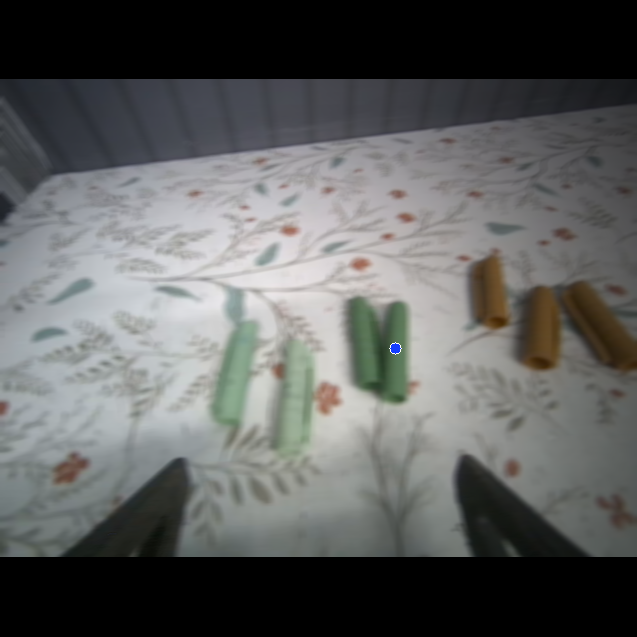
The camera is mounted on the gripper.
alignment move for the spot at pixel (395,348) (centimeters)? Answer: right 4.0; up 0.9
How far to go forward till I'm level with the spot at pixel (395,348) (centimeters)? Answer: 5.9
